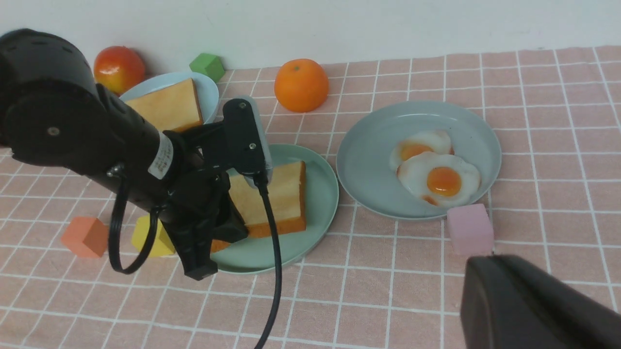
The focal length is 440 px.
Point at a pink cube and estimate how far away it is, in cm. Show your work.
Pixel: (469, 228)
Opposite edges: (450, 234), (492, 227)
Span in the image = √((492 - 450)² + (234 - 227)²) = 43 px
Physical span ≈ 3.9 cm
Depth = focal length × physical span / span in the image = 440 × 3.9 / 43 = 39.9 cm
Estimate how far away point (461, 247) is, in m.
0.43
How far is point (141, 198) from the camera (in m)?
0.33
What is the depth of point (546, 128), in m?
0.52
